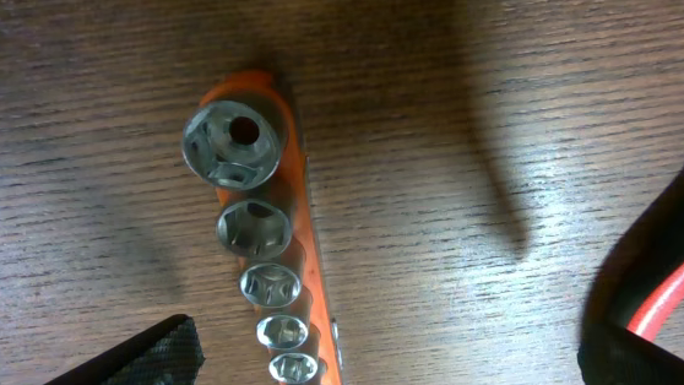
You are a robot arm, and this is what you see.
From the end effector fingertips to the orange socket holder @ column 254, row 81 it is 6 cm.
